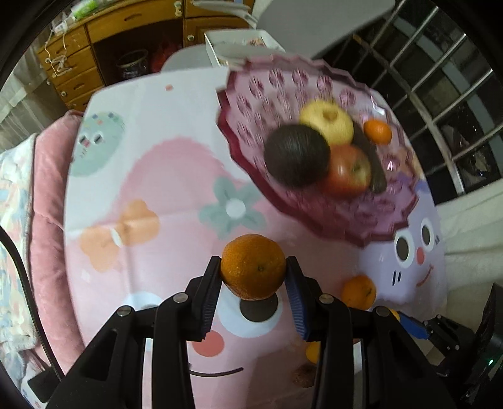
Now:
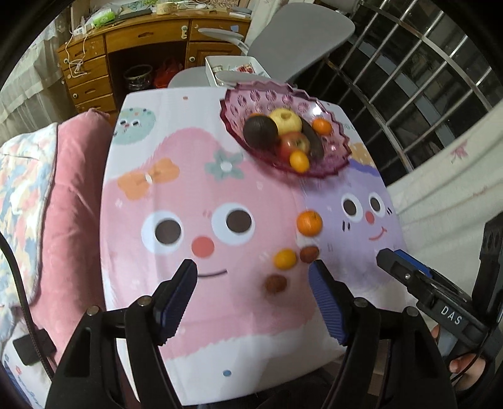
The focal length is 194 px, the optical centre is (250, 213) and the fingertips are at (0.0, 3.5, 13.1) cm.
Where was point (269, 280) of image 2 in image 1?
[298, 372]
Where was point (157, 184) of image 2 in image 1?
[130, 248]
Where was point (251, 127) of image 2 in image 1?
[285, 154]
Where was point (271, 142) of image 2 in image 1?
[317, 177]
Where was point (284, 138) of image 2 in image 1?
[334, 160]
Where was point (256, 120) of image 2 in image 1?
[293, 139]
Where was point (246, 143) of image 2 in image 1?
[269, 173]
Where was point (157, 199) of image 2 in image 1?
[133, 274]
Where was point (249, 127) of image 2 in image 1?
[281, 153]
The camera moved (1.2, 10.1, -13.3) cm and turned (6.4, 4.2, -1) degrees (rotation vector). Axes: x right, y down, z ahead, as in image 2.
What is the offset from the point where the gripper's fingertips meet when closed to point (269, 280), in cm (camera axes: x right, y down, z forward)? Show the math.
In image 1: (298, 372)
Lens distortion: too large to triangulate
Depth ≈ 26.7 cm
Right of the camera ≈ 2.8 cm
Down from the camera ≈ 9.6 cm
Offset = (right, down, depth) − fingertips = (2.8, 9.6, 26.7) − (0.0, 3.5, 13.1) = (2.8, 6.1, 13.6) cm
Is that point where the fingertips would close? no
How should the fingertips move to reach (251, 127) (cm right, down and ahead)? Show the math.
In image 1: (285, 154)
Lens distortion: too large to triangulate
Depth ≈ 27.2 cm
Right of the camera ≈ 0.2 cm
Down from the camera ≈ -12.9 cm
Offset = (right, down, depth) − fingertips = (0.2, -12.9, 27.2) − (0.0, 3.5, 13.1) = (0.2, -16.4, 14.1) cm
Is that point where the fingertips would close? no
